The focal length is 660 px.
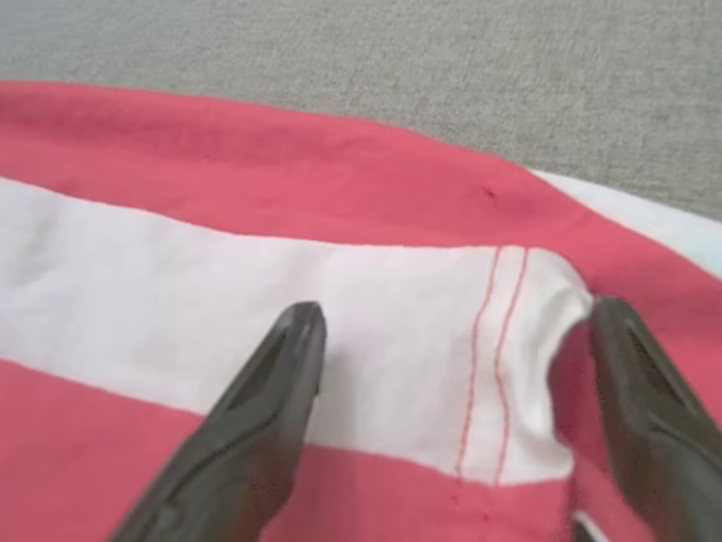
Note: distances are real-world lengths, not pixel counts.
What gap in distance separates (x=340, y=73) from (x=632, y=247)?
11.6 cm

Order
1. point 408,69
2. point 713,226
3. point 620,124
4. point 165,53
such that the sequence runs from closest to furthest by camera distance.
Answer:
point 713,226, point 620,124, point 408,69, point 165,53

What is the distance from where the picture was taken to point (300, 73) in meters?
0.212

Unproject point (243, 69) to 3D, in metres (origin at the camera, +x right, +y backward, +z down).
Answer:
(-0.039, -0.225, -0.067)

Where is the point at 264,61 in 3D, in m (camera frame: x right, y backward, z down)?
(-0.031, -0.223, -0.069)

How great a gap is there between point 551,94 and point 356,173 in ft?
0.186

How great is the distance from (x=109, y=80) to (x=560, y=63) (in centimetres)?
16.6

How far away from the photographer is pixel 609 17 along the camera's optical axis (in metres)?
0.176

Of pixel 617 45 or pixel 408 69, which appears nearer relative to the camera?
pixel 617 45

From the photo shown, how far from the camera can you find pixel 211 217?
153 mm

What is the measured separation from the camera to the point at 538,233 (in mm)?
126

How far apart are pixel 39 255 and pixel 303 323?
80 millimetres

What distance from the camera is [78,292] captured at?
0.145 meters

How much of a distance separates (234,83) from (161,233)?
89mm

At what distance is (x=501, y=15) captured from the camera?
193 millimetres

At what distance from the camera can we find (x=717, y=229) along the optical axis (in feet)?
0.403

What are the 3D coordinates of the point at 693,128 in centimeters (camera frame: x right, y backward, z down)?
(7.7, -14.4, -3.3)

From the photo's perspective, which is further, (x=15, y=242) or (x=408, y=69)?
(x=408, y=69)

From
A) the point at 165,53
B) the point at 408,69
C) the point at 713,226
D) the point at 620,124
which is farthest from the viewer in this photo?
the point at 165,53

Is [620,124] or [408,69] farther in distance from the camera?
[408,69]

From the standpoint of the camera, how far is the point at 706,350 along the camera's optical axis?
4.34 inches

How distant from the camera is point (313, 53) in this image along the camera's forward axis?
0.708 feet
